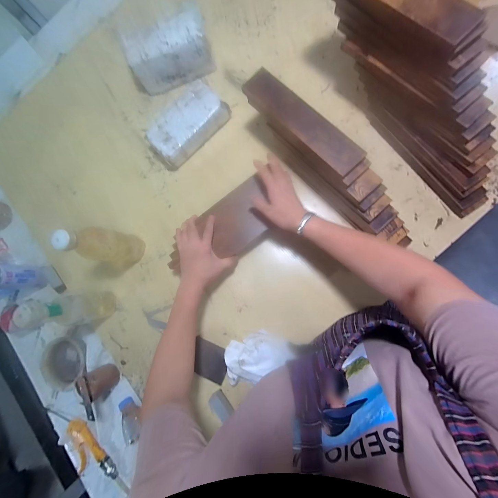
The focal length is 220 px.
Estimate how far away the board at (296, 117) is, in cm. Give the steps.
Opposite edges: (250, 77), (352, 169)
Real size: about 26.4 cm
Apparent size = sqrt((352 - 250)^2 + (169 - 77)^2) = 137 px
Depth = focal length * real size / apparent size = 220 * 26.4 / 137 = 42.4 cm
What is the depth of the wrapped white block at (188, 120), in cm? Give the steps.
Opposite edges: (155, 154), (217, 95)
Real size: about 22.4 cm
Apparent size = sqrt((217 - 155)^2 + (154 - 95)^2) = 86 px
Depth = focal length * real size / apparent size = 220 * 22.4 / 86 = 57.3 cm
